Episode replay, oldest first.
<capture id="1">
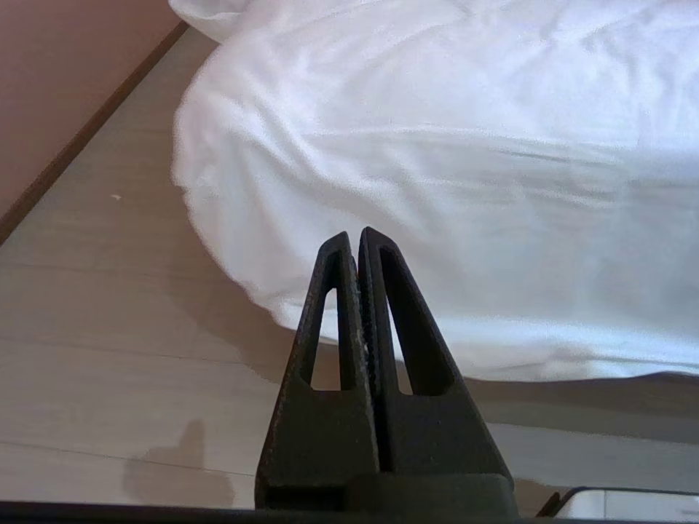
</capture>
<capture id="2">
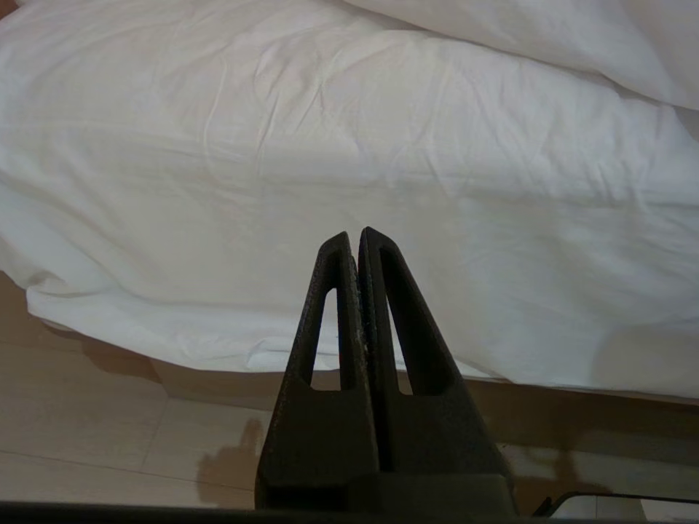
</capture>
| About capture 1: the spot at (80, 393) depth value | 31.9 inches |
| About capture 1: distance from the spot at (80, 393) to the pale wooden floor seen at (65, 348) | 4.5 inches |
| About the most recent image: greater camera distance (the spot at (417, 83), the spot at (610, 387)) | the spot at (610, 387) |
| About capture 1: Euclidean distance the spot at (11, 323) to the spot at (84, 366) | 8.4 inches |
